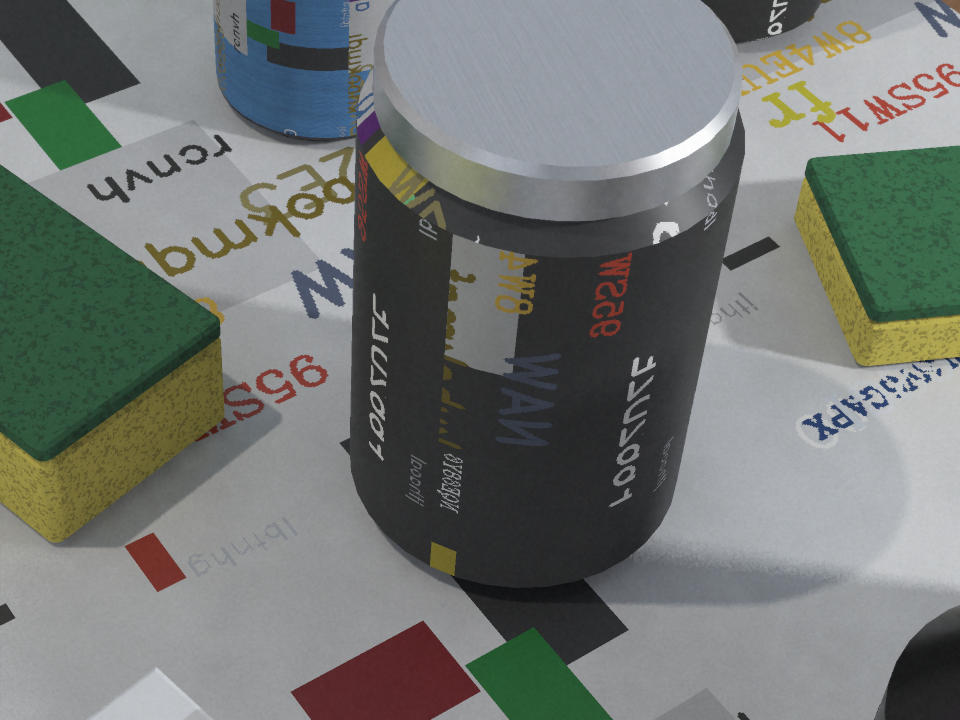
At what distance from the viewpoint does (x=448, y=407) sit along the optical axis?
448 mm

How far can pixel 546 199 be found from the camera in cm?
40.1

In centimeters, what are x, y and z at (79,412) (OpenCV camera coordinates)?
(-9.6, 1.3, 47.7)

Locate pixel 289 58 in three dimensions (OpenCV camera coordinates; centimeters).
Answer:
(-5.6, -8.8, 58.1)

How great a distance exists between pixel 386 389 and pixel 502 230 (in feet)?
0.224

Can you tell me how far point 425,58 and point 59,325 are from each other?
134mm

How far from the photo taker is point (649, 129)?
0.406 metres

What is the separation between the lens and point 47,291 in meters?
0.504

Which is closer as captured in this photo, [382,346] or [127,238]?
[382,346]

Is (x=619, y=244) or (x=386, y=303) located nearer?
(x=619, y=244)

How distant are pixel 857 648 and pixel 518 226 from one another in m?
0.155

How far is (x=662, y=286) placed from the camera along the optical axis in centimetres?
42.4

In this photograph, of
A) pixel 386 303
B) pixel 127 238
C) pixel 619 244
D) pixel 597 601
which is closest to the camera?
pixel 619 244

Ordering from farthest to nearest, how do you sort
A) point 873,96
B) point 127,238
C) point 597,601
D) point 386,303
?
point 873,96 > point 127,238 > point 597,601 > point 386,303

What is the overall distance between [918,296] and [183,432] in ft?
0.661

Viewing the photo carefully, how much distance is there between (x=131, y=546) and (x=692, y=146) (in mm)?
184

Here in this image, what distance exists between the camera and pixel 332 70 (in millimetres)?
584

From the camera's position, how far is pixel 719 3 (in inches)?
25.08

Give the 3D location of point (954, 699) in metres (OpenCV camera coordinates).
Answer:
(0.082, 0.059, 0.345)

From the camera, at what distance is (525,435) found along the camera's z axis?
44.8 cm

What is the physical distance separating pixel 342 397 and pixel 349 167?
9.4cm

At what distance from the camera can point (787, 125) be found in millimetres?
627
